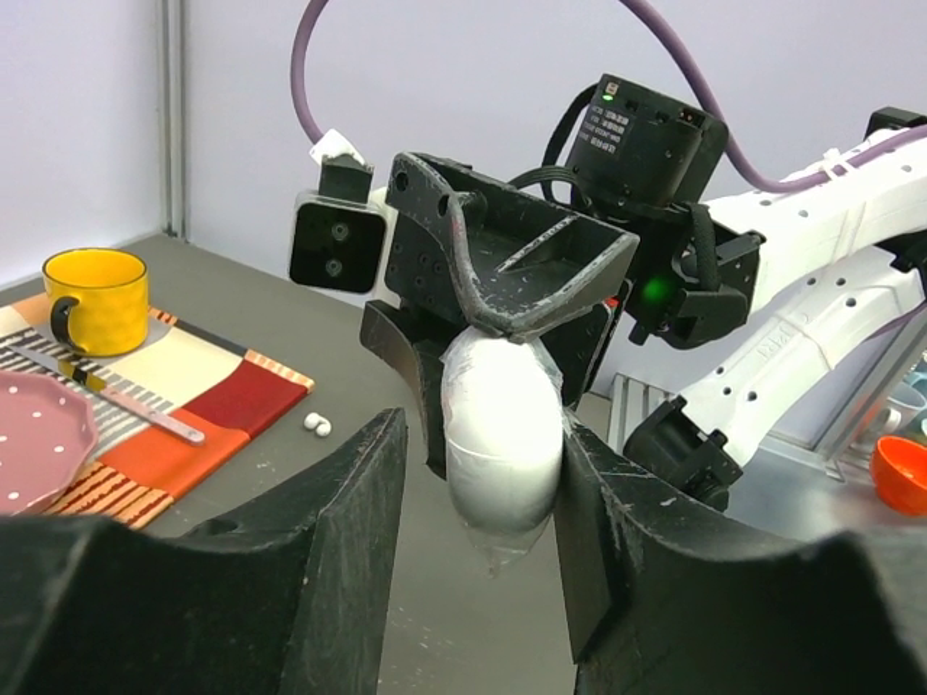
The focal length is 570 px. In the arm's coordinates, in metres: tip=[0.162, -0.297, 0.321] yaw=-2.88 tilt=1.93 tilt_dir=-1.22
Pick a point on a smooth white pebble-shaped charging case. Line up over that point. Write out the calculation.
Smooth white pebble-shaped charging case: at (504, 464)
Where the gripper would land: (474, 421)
Offset right in the picture: about 0.004 m
Offset up in the picture: about -0.033 m
Picture right, in the arm's axes = (cos(yaw), sin(yaw)) = (cos(-2.88), sin(-2.88)) = (-0.966, -0.259)
Picture up, in the arm's axes = (-sin(yaw), cos(yaw)) = (0.259, -0.966)
Move = offset right * picture right + offset up * picture up = 0.004 * (-0.966, -0.259) + (-0.033) * (0.259, -0.966) = (-0.012, 0.031) m
Target = tip + move = (0.162, -0.297) + (-0.012, 0.031) = (0.150, -0.266) m
Distance to move = sqrt((-0.012)^2 + 0.031^2) = 0.033 m
Lined up to begin with (within 0.02 m)? 0.033 >= 0.02, so no
